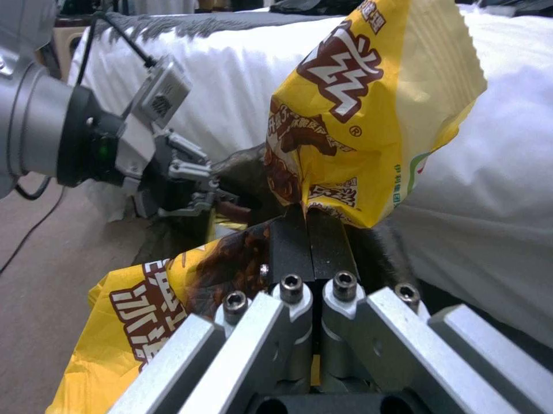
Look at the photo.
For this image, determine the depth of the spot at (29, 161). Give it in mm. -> 209 millimeters
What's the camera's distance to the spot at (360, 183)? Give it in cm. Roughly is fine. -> 12 centimeters
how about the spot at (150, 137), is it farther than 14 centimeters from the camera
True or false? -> true
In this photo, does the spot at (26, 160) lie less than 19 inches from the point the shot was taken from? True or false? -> true
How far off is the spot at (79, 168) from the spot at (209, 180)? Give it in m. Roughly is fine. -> 0.11 meters
